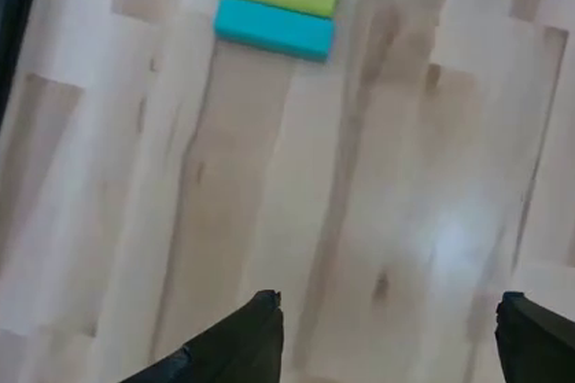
1. Looking at this image, would you say the gripper sits to the right of the yellow-green block at column 317, row 3?
Yes.
2. The cyan block at column 269, row 28 must be brought in line with the gripper. Does it move left or right in the image?
Right.
3. In the camera frame, which vertical direction should the end effector take to move toward the yellow-green block at column 317, row 3: up or down?
Up.
4. If we drive the gripper forward 28cm, do the fingertips stop short of the point where they'd be even with the cyan block at column 269, row 28?
No.
